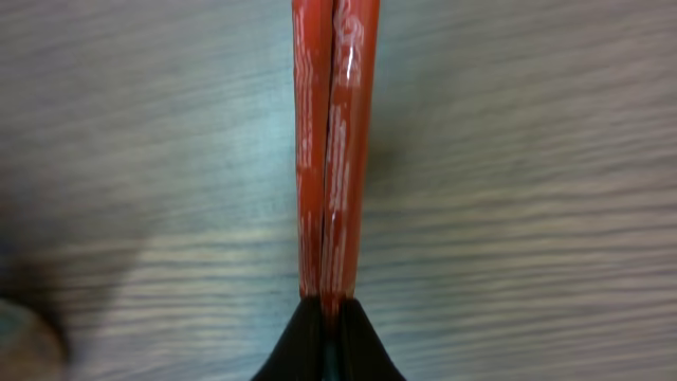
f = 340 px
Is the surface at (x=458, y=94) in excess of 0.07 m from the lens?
Yep
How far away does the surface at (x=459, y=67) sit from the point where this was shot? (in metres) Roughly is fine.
0.15 m
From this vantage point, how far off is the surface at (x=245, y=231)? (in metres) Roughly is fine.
0.16 m
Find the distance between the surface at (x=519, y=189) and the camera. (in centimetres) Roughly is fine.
16 cm
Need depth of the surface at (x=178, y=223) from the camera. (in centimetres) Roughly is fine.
16 cm
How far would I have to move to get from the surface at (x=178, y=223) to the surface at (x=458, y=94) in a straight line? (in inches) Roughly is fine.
6 in
